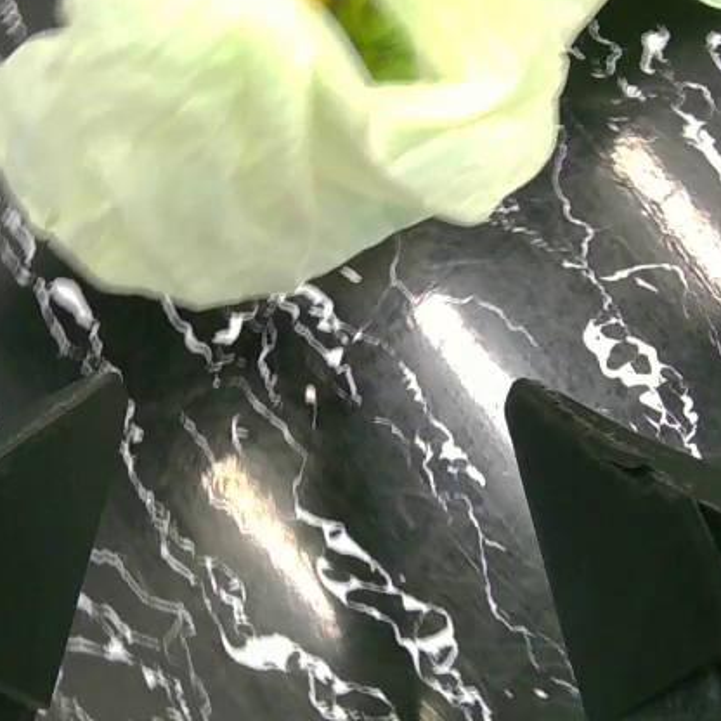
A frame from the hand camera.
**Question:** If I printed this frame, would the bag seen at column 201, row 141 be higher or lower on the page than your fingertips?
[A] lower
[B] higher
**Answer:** B

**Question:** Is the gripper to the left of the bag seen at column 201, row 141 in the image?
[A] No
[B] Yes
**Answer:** A

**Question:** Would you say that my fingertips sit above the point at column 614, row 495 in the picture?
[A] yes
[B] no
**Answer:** A

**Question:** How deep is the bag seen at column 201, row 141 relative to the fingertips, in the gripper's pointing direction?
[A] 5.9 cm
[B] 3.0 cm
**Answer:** B

